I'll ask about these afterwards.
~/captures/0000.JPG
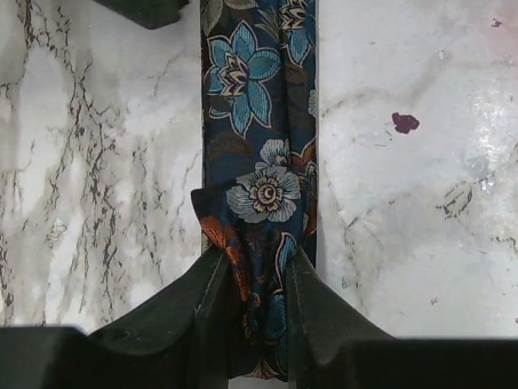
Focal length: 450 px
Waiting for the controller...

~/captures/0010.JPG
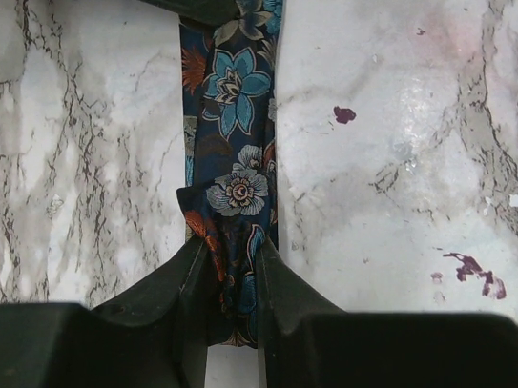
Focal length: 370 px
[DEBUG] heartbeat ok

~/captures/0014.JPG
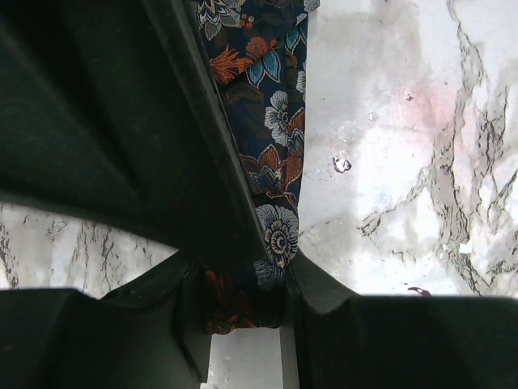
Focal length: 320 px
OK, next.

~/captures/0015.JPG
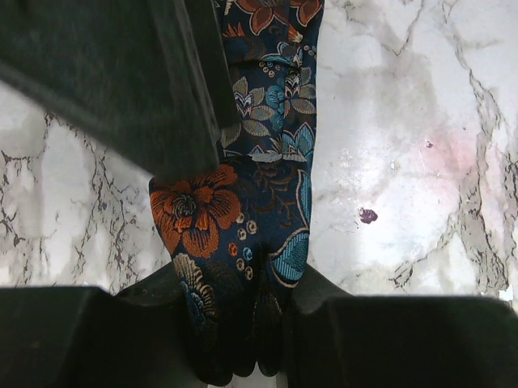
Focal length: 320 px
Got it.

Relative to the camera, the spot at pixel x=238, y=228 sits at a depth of 8 cm.
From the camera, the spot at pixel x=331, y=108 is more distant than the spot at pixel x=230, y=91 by 5 cm.
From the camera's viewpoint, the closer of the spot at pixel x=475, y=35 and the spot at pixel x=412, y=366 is the spot at pixel x=412, y=366.
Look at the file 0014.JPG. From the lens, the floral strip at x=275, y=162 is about 14 cm away.
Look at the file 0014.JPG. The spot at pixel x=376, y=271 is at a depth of 16 cm.
